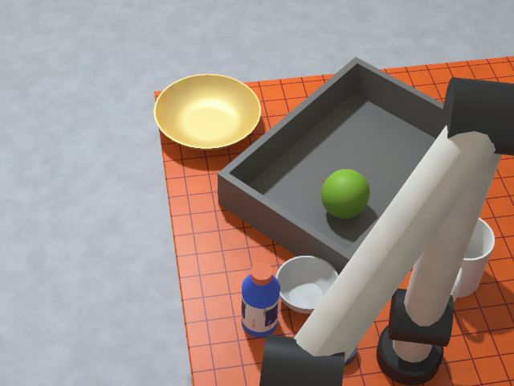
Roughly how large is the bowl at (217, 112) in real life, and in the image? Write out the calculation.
True span ≈ 18.8 cm
Endpoints: (154, 112), (260, 112)
Apparent span = 260 - 154 = 106 px
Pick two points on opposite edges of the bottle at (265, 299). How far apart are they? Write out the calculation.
True span ≈ 5.2 cm
Endpoints: (242, 299), (279, 299)
Apparent span = 279 - 242 = 37 px
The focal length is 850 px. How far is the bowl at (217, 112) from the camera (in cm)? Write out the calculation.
Distance from the camera = focal length * true span / apparent span = 850 * 18.8 / 106 = 150.8 cm
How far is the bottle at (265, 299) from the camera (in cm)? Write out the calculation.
Distance from the camera = focal length * true span / apparent span = 850 * 5.2 / 37 = 119.5 cm
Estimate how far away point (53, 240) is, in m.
2.299
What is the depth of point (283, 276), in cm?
130.0
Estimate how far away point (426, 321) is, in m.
1.111
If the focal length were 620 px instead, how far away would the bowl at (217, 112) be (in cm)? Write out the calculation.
Distance from the camera = focal length * true span / apparent span = 620 * 18.8 / 106 = 110.0 cm
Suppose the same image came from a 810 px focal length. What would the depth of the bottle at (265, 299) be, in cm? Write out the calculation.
Distance from the camera = focal length * true span / apparent span = 810 * 5.2 / 37 = 113.8 cm
